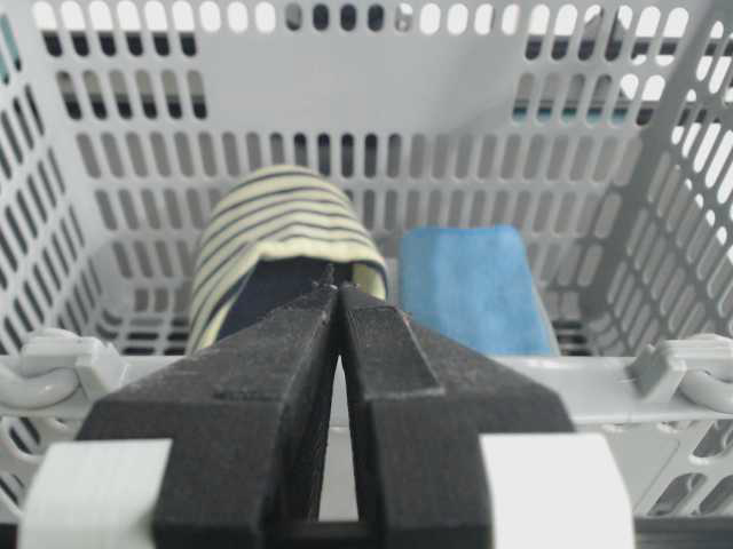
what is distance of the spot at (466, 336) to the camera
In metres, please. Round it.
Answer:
0.39 meters.
